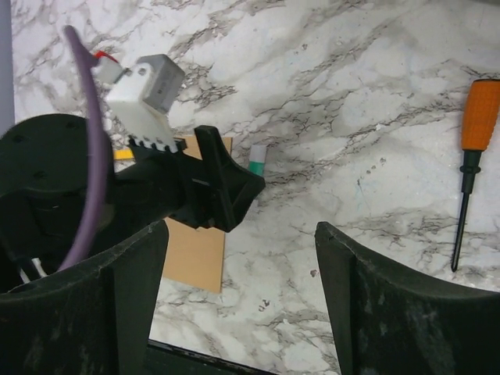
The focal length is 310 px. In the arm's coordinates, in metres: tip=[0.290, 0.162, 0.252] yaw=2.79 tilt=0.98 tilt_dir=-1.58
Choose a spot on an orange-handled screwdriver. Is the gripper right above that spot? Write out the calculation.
Orange-handled screwdriver: at (483, 99)
Spot straight below the gripper: (338, 210)
Error right in the image ≈ 0.138 m
Error up in the image ≈ 0.103 m
Image right, in the arm's axes = (cos(yaw), sin(yaw)) = (cos(2.79), sin(2.79)) = (-0.939, 0.344)
Image up, in the arm's axes = (-sin(yaw), cos(yaw)) = (-0.344, -0.939)
Move = error right × image right + error up × image up = 0.138 × (-0.939, 0.344) + 0.103 × (-0.344, -0.939) = (-0.165, -0.049) m
Target = tip + move = (0.290, 0.162) + (-0.165, -0.049) = (0.125, 0.113) m
Distance to move = √((-0.165)² + (-0.049)²) = 0.172 m
Lined up (within 0.02 m)? 0.172 ≥ 0.02, so no
